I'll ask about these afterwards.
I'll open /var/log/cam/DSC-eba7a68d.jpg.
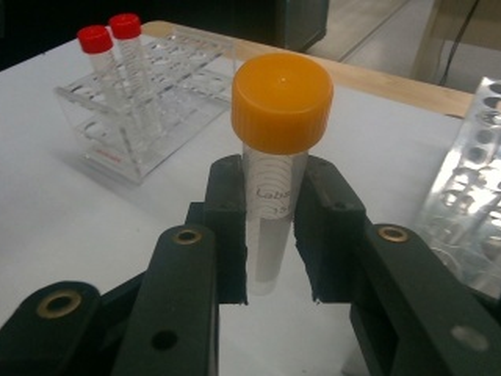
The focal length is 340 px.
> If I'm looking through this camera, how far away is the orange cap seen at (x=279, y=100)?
6.2 cm
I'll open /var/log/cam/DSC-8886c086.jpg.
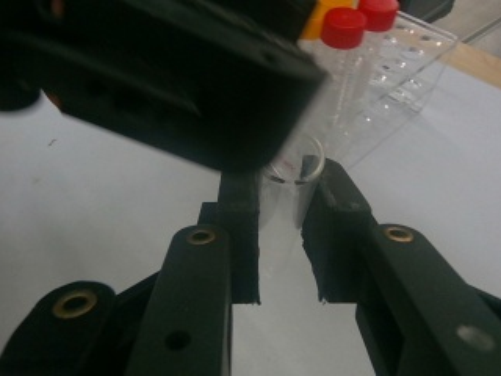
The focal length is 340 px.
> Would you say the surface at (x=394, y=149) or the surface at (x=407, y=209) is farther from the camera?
the surface at (x=394, y=149)
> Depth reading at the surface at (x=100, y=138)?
28.8 cm
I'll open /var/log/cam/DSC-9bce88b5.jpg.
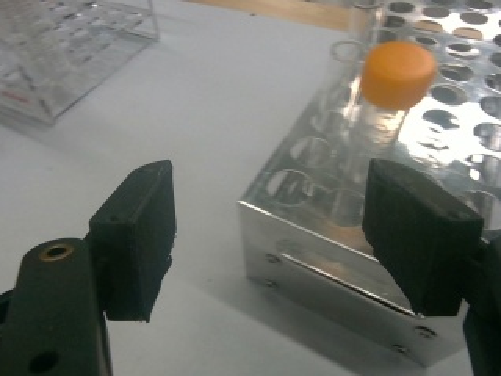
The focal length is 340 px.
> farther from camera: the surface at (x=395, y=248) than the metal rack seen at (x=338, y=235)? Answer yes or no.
no
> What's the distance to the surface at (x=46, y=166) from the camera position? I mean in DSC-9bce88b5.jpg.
25.6 cm
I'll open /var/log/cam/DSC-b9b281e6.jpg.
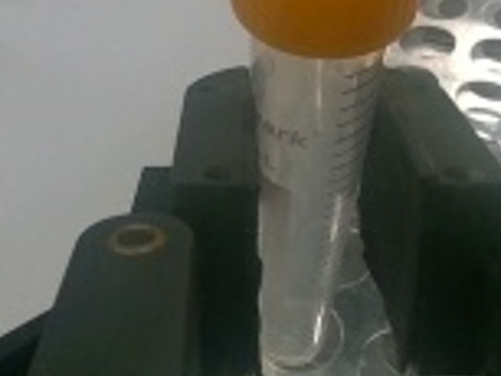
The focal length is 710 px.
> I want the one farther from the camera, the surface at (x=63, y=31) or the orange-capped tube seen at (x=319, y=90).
the surface at (x=63, y=31)
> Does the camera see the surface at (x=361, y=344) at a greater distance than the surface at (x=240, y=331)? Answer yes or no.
yes
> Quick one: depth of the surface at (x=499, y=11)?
24.2 cm
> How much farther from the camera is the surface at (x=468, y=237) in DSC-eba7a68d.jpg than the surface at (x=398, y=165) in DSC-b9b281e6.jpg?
8.1 cm
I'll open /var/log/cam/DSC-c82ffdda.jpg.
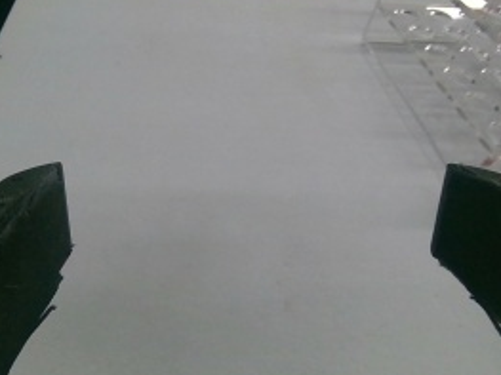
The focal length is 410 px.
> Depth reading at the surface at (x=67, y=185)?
18.7 cm
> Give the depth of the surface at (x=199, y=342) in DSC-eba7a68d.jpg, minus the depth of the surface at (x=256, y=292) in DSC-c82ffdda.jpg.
-12.1 cm
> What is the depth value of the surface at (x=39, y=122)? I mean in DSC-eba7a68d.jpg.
37.4 cm
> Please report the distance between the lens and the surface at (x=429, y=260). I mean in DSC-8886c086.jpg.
6.5 cm
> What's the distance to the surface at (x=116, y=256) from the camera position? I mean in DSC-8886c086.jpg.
22.2 cm
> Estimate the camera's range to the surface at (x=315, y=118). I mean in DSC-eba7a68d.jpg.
6.4 cm
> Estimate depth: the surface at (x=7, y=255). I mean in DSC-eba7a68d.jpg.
25.2 cm
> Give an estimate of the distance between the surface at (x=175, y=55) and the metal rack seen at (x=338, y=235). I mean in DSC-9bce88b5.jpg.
29.0 cm
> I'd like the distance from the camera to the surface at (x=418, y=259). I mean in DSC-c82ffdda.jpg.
19.5 cm
